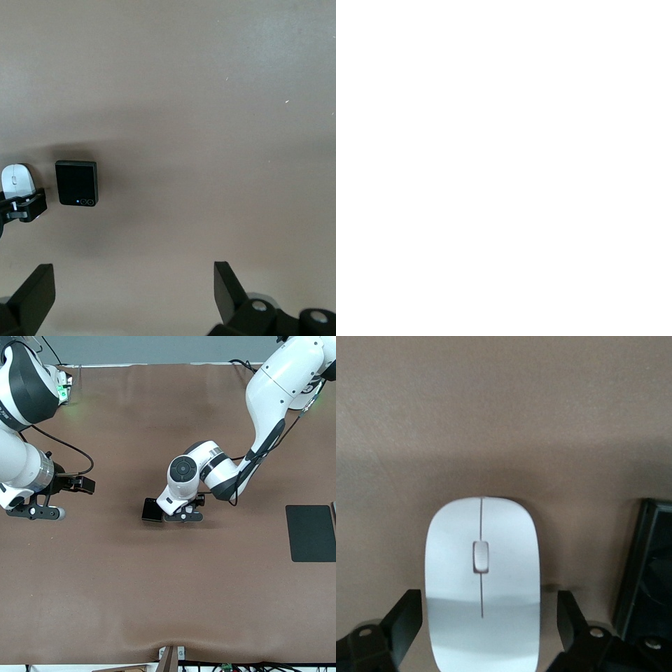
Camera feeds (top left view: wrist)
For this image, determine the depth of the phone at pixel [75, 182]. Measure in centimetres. roughly 47.9 centimeters
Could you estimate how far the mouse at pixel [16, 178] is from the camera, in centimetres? roughly 47.8 centimeters
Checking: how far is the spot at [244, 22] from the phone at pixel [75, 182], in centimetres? roughly 37.5 centimeters
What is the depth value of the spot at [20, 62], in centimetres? roughly 43.5 centimeters
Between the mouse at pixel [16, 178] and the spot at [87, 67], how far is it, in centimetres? roughly 23.8 centimeters
